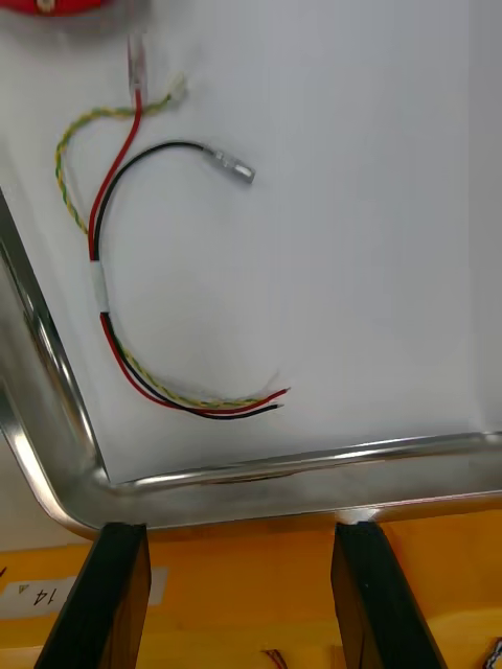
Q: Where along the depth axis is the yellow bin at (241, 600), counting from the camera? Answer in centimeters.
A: 18.4 centimeters.
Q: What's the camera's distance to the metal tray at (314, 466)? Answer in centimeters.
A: 20.8 centimeters.
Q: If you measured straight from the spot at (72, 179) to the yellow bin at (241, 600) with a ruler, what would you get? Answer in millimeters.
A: 196 millimeters.
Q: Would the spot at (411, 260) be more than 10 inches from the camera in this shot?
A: No.
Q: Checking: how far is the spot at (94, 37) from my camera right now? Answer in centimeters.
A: 14.6 centimeters.
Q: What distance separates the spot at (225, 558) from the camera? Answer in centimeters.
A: 21.2 centimeters.
